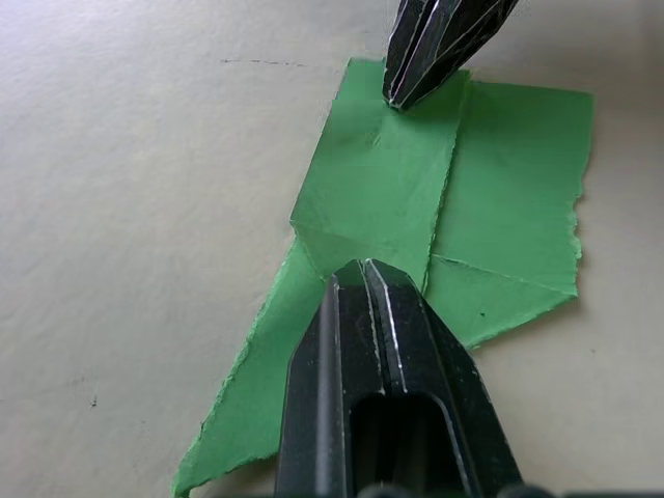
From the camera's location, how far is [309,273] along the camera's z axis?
0.105m

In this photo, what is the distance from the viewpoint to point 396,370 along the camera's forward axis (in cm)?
6.1

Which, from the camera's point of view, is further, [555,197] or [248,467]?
[555,197]

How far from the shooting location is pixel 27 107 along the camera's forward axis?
14.1cm

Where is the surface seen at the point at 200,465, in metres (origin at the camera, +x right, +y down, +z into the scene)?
(-0.026, 0.043, 0.081)

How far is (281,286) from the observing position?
104 mm

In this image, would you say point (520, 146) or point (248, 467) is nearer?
point (248, 467)

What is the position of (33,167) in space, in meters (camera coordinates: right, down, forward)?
(-0.094, -0.025, 0.128)

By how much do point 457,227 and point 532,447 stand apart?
0.055 m

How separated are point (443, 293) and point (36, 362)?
0.328 ft

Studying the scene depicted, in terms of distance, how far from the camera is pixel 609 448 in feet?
0.276

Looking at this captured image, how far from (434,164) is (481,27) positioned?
0.043 metres

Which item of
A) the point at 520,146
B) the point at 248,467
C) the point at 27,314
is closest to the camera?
the point at 248,467

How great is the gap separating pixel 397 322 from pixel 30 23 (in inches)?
7.69

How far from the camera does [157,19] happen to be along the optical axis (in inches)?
6.55

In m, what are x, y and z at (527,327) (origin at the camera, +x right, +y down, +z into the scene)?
(0.047, 0.019, 0.099)

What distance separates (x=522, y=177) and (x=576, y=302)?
0.040 meters

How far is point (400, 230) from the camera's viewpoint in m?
0.112

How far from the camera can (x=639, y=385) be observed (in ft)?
0.298

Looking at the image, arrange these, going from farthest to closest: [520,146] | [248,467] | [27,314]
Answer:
1. [520,146]
2. [27,314]
3. [248,467]

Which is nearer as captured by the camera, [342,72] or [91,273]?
[91,273]

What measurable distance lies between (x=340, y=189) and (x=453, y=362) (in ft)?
0.224

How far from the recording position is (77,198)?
121 mm
